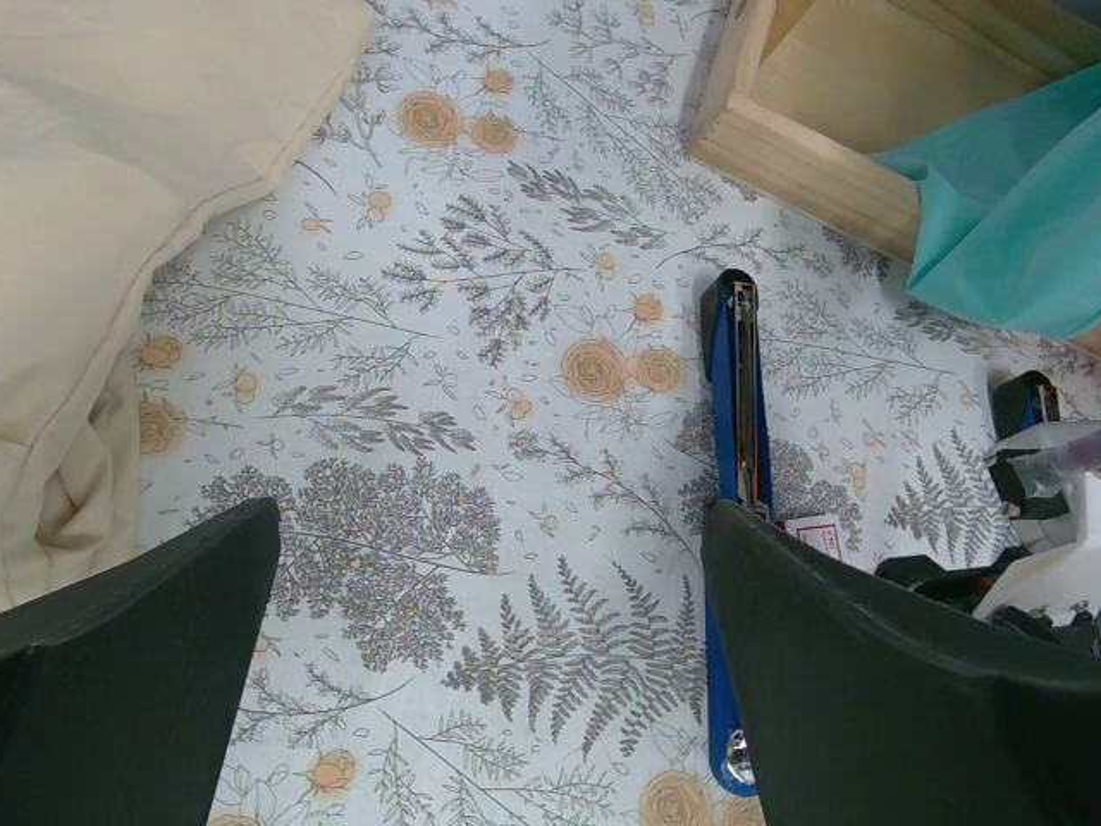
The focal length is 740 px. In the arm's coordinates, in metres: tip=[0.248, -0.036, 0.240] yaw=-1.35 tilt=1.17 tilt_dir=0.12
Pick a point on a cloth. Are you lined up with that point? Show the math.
Cloth: at (19, 141)
Going straight down, the gripper lands at: (387, 589)
Offset right in the image ~ -0.160 m
Offset up in the image ~ 0.163 m
Image right, in the arm's axes = (cos(yaw), sin(yaw)) = (cos(-1.35), sin(-1.35)) = (0.219, -0.976)
Image up, in the arm's axes = (-sin(yaw), cos(yaw)) = (0.976, 0.219)
Move = offset right * image right + offset up * image up = -0.160 * (0.219, -0.976) + 0.163 * (0.976, 0.219) = (0.124, 0.192) m
New position = tip + move = (0.248, -0.036) + (0.124, 0.192) = (0.372, 0.156) m
Length of the move = sqrt(0.124**2 + 0.192**2) = 0.229 m
Lined up (within 0.02 m)? 0.229 >= 0.02, so no
